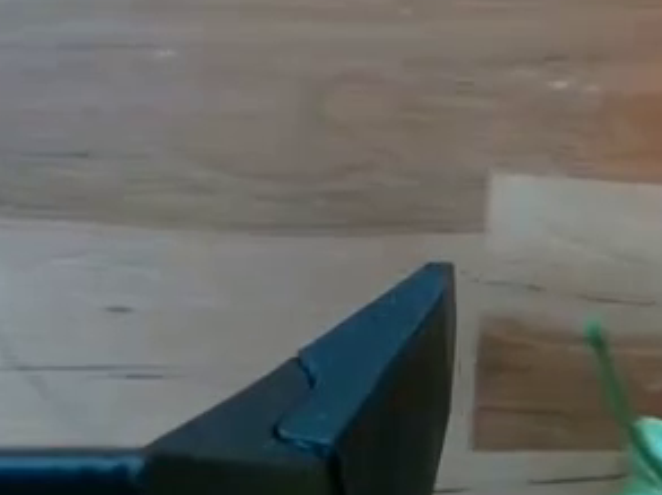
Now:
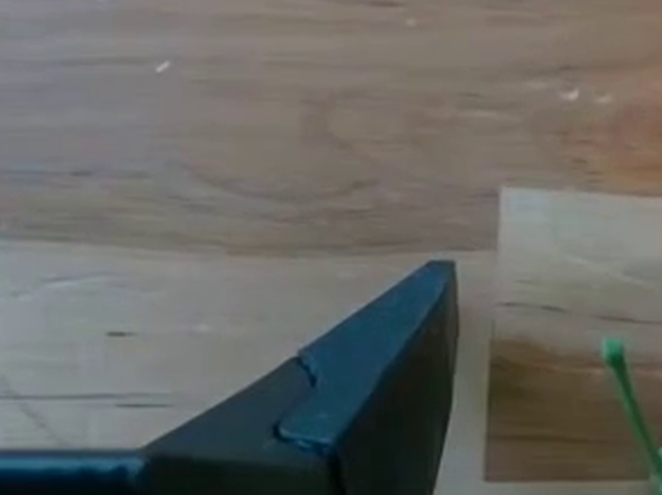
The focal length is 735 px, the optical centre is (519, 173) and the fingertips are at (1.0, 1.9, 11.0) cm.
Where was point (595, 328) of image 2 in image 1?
[576, 307]
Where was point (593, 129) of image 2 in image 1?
[579, 118]
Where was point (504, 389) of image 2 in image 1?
[490, 365]
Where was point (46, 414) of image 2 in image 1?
[52, 385]
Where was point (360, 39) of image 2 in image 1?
[355, 28]
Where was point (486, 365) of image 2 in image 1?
[476, 347]
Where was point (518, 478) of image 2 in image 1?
[503, 447]
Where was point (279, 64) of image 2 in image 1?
[276, 51]
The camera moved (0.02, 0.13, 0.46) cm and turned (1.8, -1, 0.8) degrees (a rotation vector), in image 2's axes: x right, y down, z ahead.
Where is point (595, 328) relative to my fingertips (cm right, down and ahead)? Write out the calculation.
Same point in image 1: (576, 307)
Lens distortion: small
Corrected for the turn = (576, 307) rotated by (-1.8, 1, -0.8) degrees = (591, 330)
Disparity in x = 591 − 595 = -4 px, too small to triangulate
Estimated depth ≈ 11.3 cm
Right of the camera = (x − centre x) × depth / focal length = (595 − 519) × 11.3 / 735 = 1.2 cm
Down from the camera = (y − centre y) × depth / focal length = (328 − 173) × 11.3 / 735 = 2.4 cm
Offset = (right, down, depth) − fingertips = (1.2, 2.4, 11.3) − (1.0, 1.9, 11.0) = (0.2, 0.5, 0.3) cm
Between the fingers? yes
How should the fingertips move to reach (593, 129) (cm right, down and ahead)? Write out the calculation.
Same point in image 1: (579, 118)
Lens distortion: small, but the shift is too small to rely on once the turn is undone
Estimated depth ≈ 11.5 cm
Right of the camera = (x − centre x) × depth / focal length = (593 − 519) × 11.5 / 735 = 1.2 cm
Down from the camera = (y − centre y) × depth / focal length = (129 − 173) × 11.5 / 735 = -0.7 cm
Offset = (right, down, depth) − fingertips = (1.2, -0.7, 11.5) − (1.0, 1.9, 11.0) = (0.2, -2.6, 0.5) cm
Between the fingers? no
